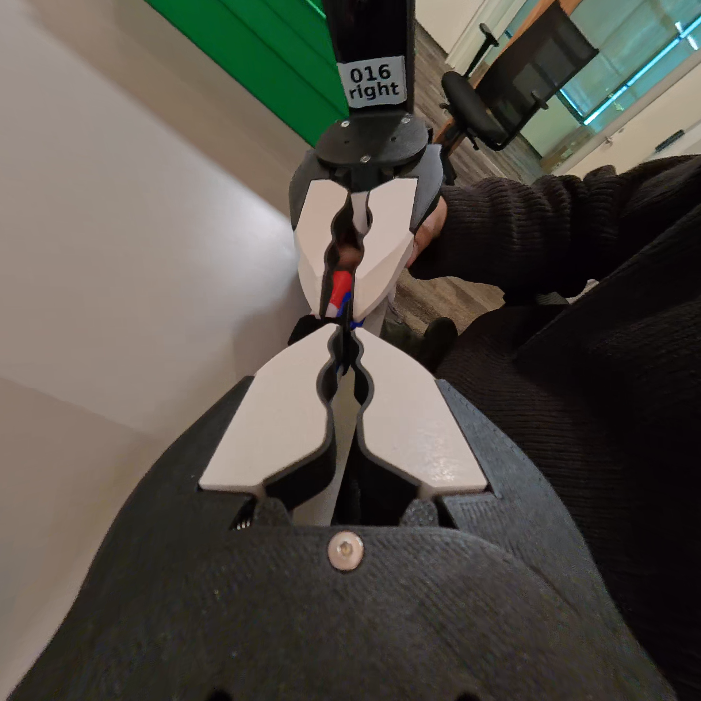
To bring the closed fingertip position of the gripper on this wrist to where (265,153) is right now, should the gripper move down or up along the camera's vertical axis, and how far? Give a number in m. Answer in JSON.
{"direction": "up", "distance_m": 0.192}

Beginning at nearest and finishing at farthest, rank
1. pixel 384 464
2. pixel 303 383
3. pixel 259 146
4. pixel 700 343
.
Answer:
pixel 384 464, pixel 303 383, pixel 700 343, pixel 259 146

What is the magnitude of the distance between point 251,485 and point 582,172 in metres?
4.157

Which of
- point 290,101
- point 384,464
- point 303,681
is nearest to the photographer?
point 303,681

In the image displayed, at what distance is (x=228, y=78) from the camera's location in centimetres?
32.1

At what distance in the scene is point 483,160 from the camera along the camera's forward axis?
3491mm

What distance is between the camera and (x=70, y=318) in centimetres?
15.4

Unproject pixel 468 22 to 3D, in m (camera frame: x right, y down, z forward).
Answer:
(1.764, -4.901, 4.393)

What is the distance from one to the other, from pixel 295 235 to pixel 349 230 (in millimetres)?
58

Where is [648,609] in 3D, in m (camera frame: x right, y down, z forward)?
(0.156, 0.135, 0.154)

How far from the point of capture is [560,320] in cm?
27.0

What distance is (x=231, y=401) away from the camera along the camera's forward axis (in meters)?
0.086

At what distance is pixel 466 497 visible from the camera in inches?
2.46

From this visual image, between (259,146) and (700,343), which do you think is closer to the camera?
(700,343)

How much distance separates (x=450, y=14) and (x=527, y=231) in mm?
6584

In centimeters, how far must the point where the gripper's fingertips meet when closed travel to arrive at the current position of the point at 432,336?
28.5

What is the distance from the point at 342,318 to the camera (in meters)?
0.153

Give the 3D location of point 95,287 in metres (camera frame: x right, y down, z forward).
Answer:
(-0.144, -0.035, 0.166)

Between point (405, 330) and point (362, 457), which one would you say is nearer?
point (362, 457)

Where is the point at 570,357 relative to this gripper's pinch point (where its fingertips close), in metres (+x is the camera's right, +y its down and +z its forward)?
(0.186, 0.015, 0.102)

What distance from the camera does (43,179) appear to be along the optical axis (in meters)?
0.176

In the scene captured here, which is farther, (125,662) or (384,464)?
(384,464)

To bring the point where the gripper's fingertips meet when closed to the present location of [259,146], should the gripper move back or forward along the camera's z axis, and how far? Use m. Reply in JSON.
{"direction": "forward", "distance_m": 0.155}

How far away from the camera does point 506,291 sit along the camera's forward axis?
1.283ft

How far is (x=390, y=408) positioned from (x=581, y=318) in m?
0.256

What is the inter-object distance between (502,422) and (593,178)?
293mm

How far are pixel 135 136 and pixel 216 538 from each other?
0.296 meters
